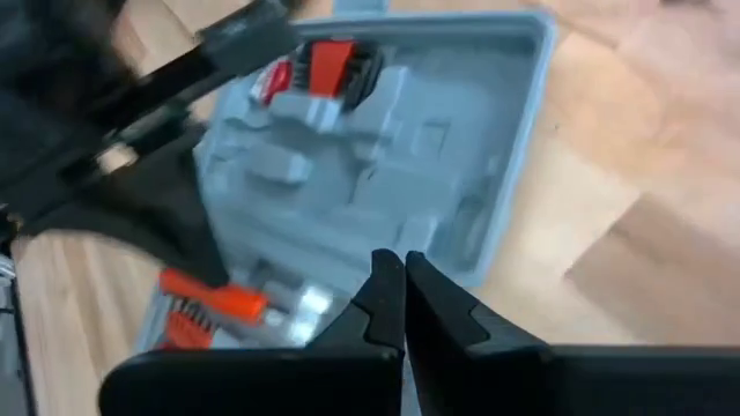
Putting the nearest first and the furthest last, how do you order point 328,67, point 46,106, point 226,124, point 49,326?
1. point 46,106
2. point 328,67
3. point 226,124
4. point 49,326

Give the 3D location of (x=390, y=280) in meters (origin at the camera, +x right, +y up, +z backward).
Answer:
(0.005, -0.016, -0.084)

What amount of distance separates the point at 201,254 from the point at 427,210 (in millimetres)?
107

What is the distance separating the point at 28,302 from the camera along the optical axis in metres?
0.402

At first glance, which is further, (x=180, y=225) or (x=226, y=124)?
(x=226, y=124)

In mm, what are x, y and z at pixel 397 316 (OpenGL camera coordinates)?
(5, -19, -68)

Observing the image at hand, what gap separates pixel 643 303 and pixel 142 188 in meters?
0.197

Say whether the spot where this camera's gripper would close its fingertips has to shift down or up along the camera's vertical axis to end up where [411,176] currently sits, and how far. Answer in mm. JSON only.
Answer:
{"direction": "up", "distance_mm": 34}

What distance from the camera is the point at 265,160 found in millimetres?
224

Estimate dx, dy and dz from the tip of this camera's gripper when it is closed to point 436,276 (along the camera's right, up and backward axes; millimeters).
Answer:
(5, 3, 22)

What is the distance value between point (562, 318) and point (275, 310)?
126mm

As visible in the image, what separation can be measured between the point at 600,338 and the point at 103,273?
0.380m

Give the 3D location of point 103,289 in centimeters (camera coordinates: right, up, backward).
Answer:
(-23.5, -7.1, -32.8)

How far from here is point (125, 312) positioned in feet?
0.998

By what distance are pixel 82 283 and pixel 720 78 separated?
0.468 m

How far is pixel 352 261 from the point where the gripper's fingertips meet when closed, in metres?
0.071

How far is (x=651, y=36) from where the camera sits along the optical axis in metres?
0.150

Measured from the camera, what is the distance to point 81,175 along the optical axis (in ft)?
0.465

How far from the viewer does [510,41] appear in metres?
0.169

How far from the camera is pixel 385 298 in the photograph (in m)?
0.075

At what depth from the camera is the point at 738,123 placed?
13.1 centimetres

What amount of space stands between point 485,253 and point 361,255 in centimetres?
5.7

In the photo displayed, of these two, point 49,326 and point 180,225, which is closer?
point 180,225

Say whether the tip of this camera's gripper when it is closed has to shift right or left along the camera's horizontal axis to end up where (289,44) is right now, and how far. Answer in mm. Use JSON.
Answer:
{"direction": "left", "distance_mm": 40}

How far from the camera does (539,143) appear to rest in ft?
0.540

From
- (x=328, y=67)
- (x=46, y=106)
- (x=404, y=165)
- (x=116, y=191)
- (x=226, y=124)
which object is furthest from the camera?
(x=226, y=124)

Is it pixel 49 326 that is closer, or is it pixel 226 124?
pixel 226 124
